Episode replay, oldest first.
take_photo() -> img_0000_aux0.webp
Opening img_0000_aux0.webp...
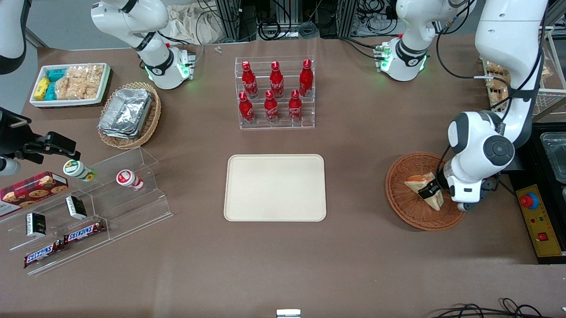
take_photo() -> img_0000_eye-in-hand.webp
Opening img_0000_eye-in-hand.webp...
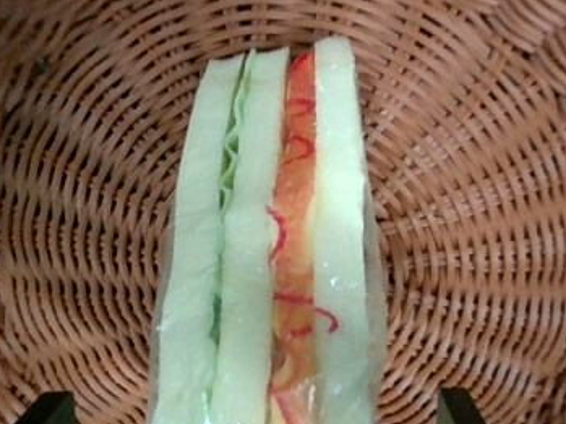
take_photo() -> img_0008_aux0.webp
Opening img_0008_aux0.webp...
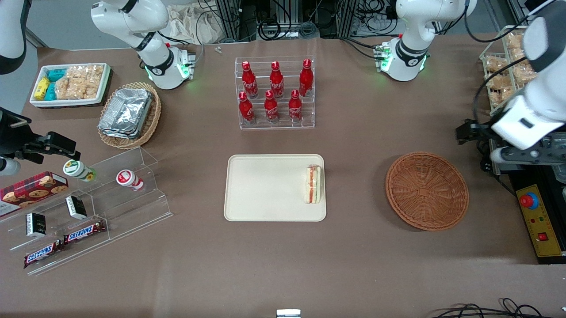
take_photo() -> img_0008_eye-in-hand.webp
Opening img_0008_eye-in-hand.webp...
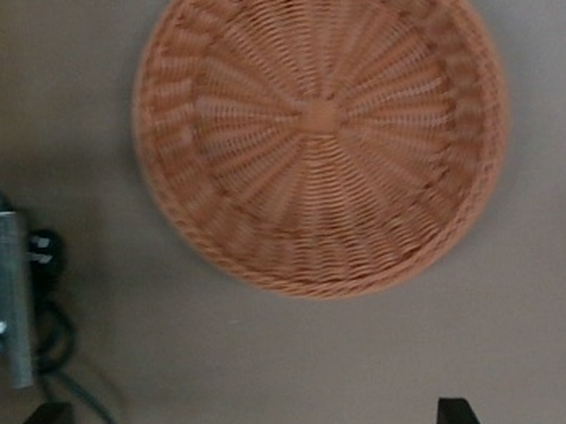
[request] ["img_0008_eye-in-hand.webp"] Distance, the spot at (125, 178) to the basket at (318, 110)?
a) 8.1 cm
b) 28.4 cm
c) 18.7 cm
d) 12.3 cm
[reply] c)
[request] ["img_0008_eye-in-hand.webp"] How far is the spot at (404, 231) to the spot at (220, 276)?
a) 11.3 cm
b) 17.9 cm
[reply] b)
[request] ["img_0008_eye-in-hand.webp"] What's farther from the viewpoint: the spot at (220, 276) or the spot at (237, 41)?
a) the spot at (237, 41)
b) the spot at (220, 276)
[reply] b)
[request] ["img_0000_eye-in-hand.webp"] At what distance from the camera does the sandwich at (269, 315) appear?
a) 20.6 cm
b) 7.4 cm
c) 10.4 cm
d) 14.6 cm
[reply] d)
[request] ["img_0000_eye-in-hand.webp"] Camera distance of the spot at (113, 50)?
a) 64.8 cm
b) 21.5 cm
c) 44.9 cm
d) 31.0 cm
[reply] b)
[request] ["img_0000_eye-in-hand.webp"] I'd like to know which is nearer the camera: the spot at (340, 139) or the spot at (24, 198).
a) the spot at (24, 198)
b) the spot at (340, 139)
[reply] b)
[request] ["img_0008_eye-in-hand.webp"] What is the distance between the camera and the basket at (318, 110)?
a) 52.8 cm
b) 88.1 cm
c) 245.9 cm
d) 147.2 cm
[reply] a)
